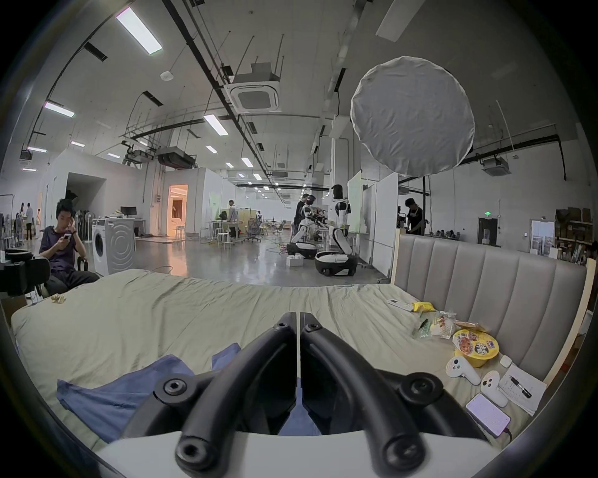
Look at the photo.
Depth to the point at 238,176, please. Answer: around 7542 mm
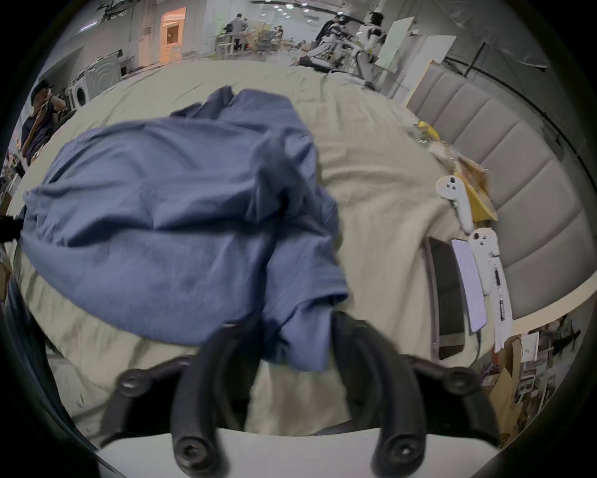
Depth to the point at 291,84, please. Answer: around 379 mm
